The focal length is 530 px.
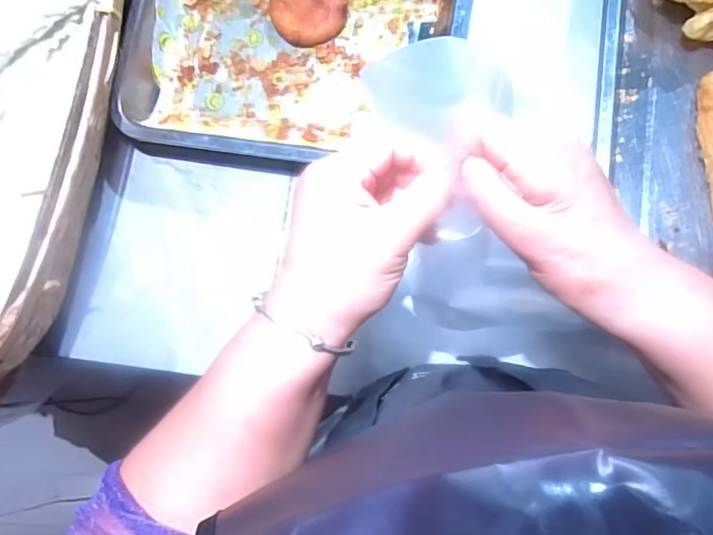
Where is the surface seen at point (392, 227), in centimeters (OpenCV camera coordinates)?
(2.0, -2.1, 27.7)

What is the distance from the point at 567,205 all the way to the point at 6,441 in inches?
70.88

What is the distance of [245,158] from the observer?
0.53 meters

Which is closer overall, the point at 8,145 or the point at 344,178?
the point at 344,178

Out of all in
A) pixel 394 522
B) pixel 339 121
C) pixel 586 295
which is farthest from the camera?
pixel 339 121

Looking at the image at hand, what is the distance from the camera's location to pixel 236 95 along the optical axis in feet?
1.95

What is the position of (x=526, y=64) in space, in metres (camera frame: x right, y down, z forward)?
(0.176, -0.209, 0.535)

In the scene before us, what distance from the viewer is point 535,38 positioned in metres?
0.54

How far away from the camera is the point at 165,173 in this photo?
0.60 meters

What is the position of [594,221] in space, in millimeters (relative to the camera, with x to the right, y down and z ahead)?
(122, -23, 263)

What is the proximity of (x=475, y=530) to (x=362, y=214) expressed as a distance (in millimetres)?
161

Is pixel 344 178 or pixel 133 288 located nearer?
pixel 344 178

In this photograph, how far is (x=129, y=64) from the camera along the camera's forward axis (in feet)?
1.88

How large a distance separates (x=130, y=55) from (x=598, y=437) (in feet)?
1.89

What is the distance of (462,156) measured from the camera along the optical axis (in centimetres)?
29.7

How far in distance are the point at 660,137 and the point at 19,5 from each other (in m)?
0.71

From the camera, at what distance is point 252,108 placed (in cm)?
58.8

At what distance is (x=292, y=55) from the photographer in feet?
1.91

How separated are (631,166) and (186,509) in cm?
47.2

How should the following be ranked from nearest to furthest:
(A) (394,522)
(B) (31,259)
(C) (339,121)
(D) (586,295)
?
1. (A) (394,522)
2. (D) (586,295)
3. (B) (31,259)
4. (C) (339,121)

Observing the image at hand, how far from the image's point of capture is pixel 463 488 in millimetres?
179

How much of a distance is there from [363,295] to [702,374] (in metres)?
0.18

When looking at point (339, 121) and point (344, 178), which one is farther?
point (339, 121)
